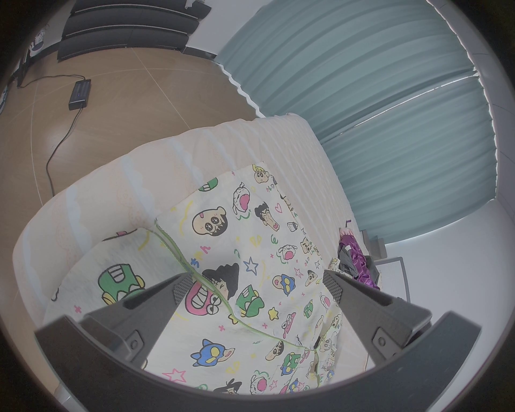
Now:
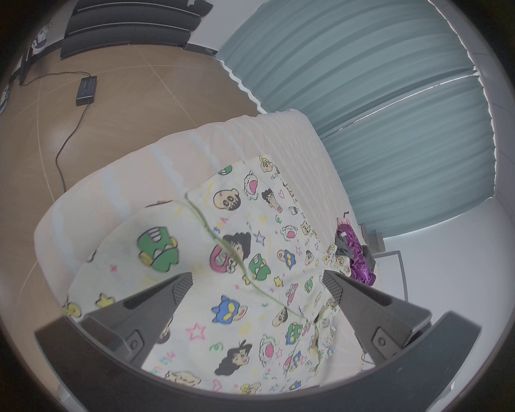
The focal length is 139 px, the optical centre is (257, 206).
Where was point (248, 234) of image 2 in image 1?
[235, 265]
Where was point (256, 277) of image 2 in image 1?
[245, 313]
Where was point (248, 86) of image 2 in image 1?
[247, 91]
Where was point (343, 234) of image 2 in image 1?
[347, 248]
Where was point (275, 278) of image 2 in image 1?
[269, 310]
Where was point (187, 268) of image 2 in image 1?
hidden
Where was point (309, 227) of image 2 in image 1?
[310, 244]
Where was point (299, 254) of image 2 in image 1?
[299, 276]
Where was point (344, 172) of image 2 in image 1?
[345, 178]
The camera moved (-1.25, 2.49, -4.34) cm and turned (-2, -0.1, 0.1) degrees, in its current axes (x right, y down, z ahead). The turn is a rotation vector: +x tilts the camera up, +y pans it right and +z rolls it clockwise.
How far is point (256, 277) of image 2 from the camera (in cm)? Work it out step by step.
Match in image 1: (245, 313)
Lens distortion: too large to triangulate
Depth ≈ 20.3 cm
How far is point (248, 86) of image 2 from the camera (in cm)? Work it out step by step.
Match in image 1: (247, 91)
Lens distortion: too large to triangulate
Depth ≈ 134.2 cm
